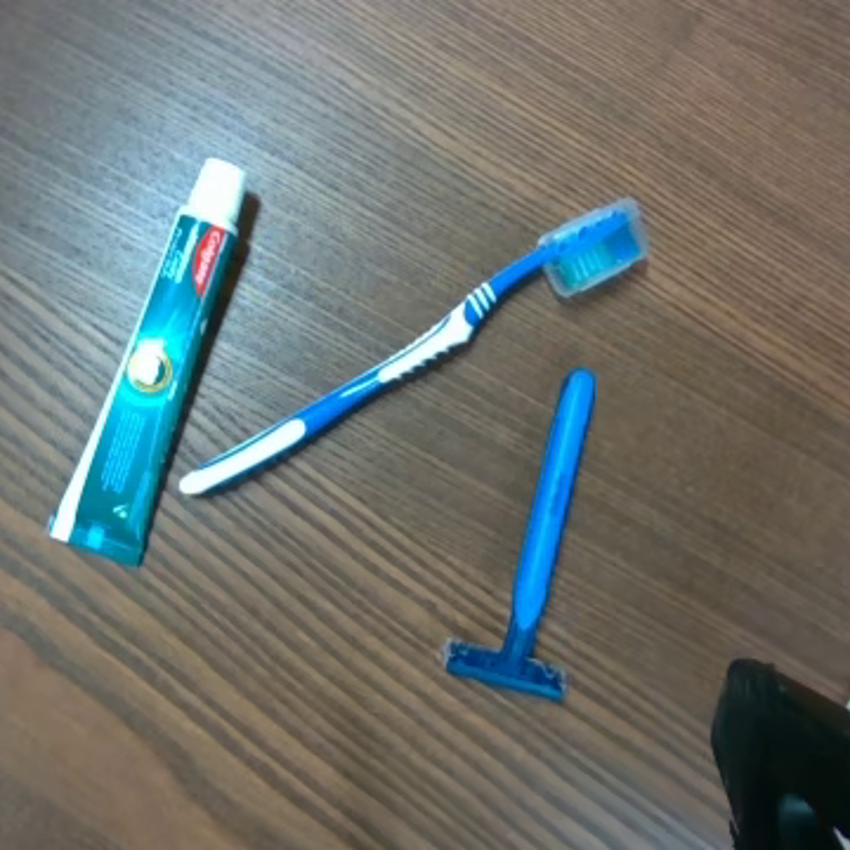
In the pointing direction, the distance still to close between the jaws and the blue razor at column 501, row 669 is 13 centimeters.
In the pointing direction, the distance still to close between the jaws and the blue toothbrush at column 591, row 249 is 20 centimeters.
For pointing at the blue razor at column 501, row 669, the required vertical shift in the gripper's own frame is down.
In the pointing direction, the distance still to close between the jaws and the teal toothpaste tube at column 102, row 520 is 16 centimeters.
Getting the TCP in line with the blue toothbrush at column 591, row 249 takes 8 centimeters to the right and 1 centimeter up.
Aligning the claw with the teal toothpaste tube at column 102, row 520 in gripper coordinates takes 9 centimeters to the left and 8 centimeters down.
